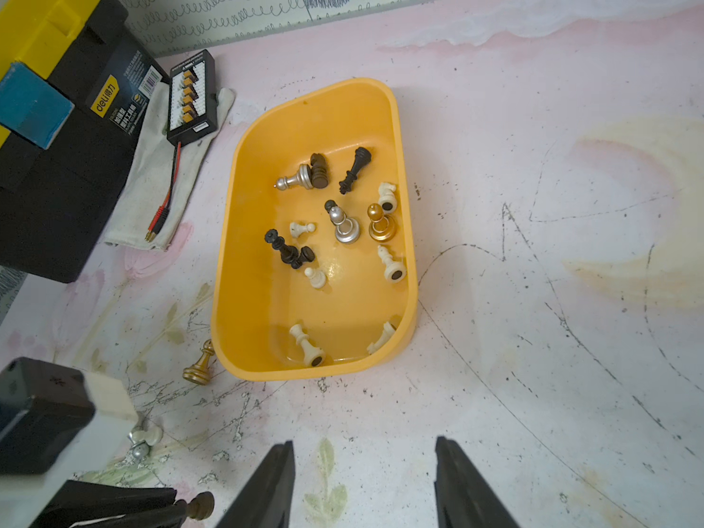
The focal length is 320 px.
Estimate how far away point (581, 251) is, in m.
0.240
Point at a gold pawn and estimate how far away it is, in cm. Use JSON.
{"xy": [198, 371], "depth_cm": 29.6}
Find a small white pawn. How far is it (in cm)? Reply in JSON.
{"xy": [315, 353], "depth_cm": 26.5}
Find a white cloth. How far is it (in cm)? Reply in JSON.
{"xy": [144, 192], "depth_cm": 42.1}
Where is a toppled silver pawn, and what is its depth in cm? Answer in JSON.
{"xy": [346, 223], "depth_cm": 29.5}
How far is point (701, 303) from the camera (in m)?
0.206
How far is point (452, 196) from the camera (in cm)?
29.1
